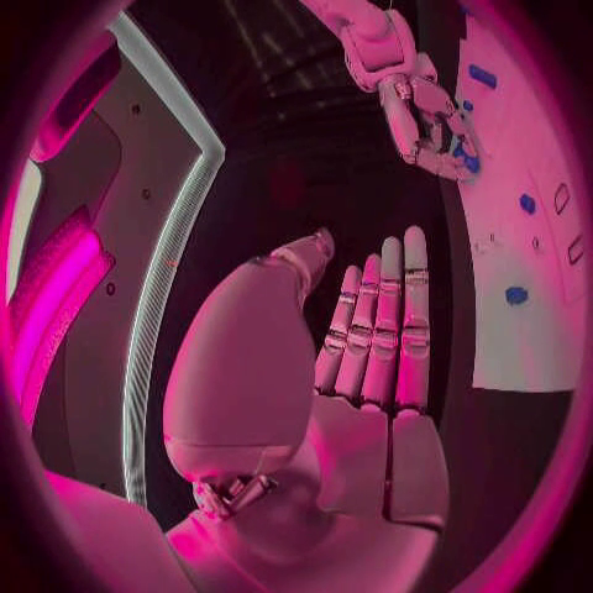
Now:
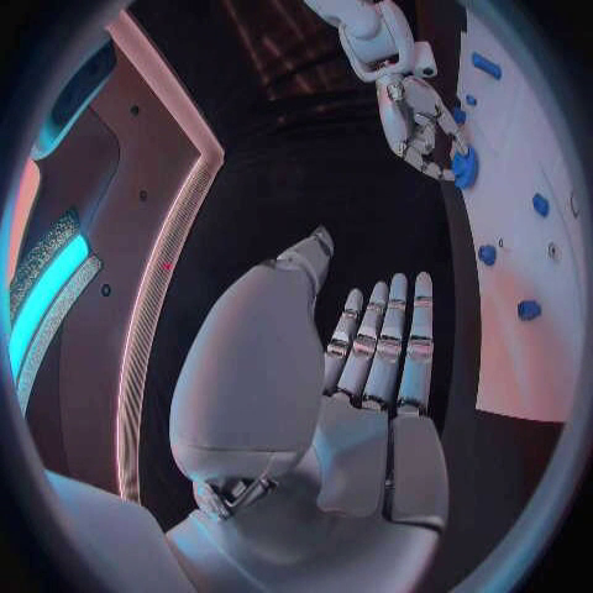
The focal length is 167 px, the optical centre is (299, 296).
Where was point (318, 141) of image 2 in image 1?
[318, 138]
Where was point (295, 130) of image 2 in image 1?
[296, 127]
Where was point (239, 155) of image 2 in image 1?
[239, 152]
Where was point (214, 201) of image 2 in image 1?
[216, 199]
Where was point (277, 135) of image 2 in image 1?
[277, 132]
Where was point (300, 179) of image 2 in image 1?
[302, 176]
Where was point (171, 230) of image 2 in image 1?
[173, 228]
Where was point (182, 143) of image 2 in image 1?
[183, 141]
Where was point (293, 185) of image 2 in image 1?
[295, 182]
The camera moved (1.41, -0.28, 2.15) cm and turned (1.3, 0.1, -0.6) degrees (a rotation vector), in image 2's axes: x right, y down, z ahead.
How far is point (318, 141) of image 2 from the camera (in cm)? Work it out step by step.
Same point in image 1: (318, 138)
Lens distortion: too large to triangulate
Depth ≈ 96.0 cm
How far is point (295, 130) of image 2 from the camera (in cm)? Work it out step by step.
Same point in image 1: (296, 127)
Lens distortion: small
With the camera's turn undone = (296, 127) rotated by (-1.3, -0.1, 0.6) degrees = (297, 134)
Shift in y = 134 - 130 = 4 px, too small to triangulate
Depth ≈ 110.8 cm
